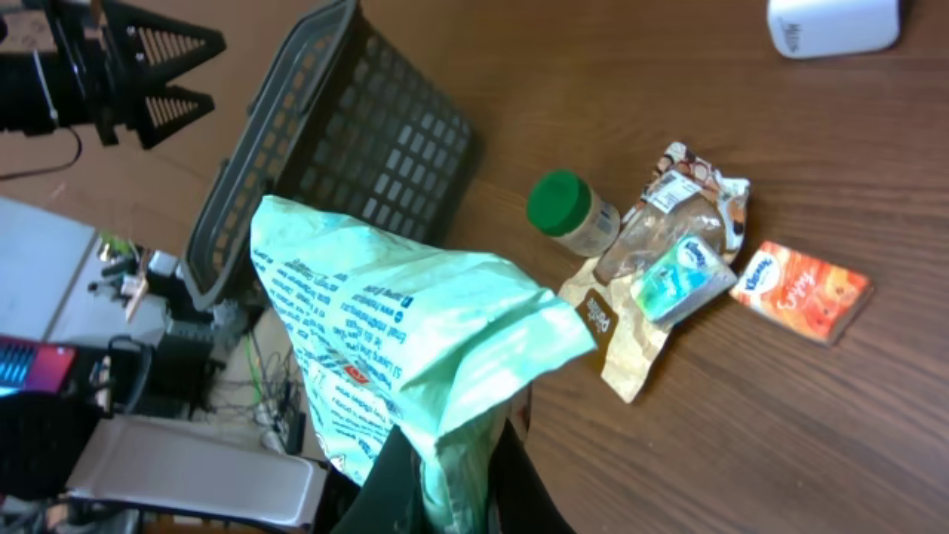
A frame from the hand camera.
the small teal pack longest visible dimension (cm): 7.5
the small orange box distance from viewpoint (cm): 35.1
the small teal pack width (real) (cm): 4.9
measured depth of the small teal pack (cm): 38.8
